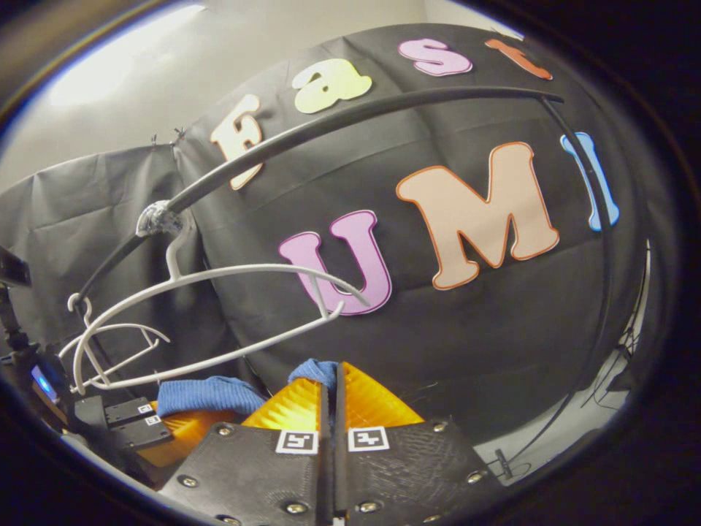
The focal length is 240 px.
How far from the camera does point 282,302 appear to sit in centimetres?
68.4

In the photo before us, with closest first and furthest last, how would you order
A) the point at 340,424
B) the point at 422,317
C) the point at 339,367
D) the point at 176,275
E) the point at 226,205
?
the point at 340,424, the point at 339,367, the point at 176,275, the point at 422,317, the point at 226,205

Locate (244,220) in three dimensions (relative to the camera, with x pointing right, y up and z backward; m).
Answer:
(-0.330, 0.155, -0.665)

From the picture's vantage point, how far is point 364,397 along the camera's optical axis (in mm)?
97

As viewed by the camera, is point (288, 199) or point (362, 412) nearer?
point (362, 412)

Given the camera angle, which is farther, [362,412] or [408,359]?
[408,359]

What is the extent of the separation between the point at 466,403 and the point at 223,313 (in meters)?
0.930

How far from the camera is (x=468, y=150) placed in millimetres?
427

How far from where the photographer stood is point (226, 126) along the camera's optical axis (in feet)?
2.002

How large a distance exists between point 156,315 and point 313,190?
656 millimetres

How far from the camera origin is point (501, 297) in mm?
488

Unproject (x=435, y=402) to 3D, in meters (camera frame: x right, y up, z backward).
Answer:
(0.284, -0.494, -0.582)

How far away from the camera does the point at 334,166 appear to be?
54.1 cm

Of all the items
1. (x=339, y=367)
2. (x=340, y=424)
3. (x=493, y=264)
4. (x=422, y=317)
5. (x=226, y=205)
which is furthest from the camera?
(x=226, y=205)

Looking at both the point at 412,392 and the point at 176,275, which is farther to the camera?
the point at 412,392

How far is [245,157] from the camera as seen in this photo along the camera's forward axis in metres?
0.160

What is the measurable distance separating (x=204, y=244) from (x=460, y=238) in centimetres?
82.2

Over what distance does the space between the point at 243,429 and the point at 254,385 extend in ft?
2.951

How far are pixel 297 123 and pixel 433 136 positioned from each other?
1.237 feet

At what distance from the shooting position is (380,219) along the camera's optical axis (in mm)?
538

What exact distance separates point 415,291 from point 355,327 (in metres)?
0.204

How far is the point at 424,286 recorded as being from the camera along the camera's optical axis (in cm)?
55.0

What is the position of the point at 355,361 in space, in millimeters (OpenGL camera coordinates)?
(22, -337, -646)
